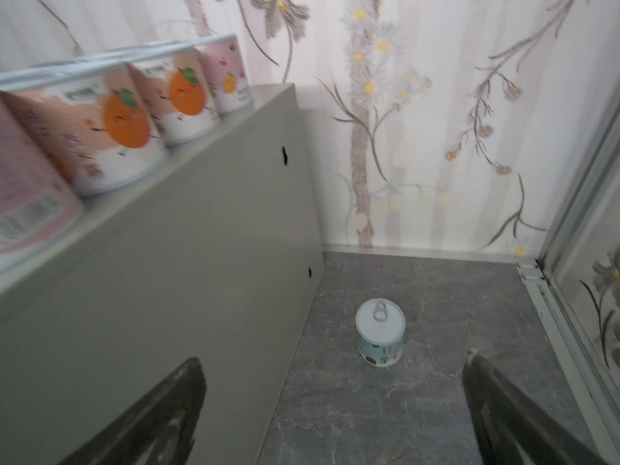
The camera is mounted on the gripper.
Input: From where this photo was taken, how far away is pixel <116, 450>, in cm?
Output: 6.6 cm
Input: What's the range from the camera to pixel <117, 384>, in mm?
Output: 172 mm
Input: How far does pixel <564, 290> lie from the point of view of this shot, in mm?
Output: 480 mm
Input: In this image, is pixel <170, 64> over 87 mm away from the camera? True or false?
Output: true
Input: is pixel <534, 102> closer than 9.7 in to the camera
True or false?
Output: false
